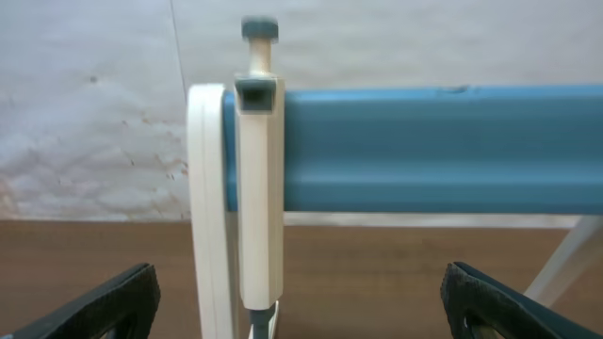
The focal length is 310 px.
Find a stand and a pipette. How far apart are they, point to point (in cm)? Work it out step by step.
Stand: at (425, 150), depth ≈ 17.1 cm
Pipette: at (259, 188), depth ≈ 15.2 cm
Difference in the image plane ≈ 9.2 cm
Depth difference = 17.1 - 15.2 = 1.9 cm
Straight-line distance = sqrt(difference in the image plane^2 + depth difference^2) = sqrt(9.2^2 + 1.9^2) = 9.4 cm
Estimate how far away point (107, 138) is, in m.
0.50
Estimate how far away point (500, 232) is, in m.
0.48
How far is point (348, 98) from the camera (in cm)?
16.4
